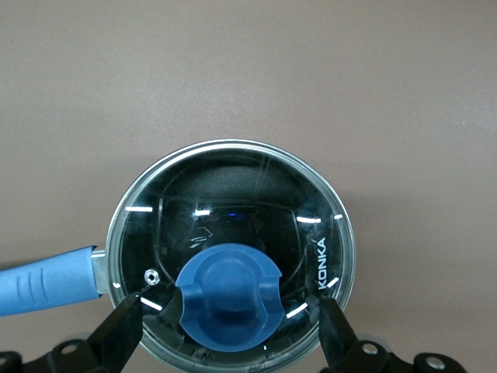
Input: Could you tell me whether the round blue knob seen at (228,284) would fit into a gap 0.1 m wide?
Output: Yes
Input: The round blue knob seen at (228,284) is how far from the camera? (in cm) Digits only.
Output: 16.5
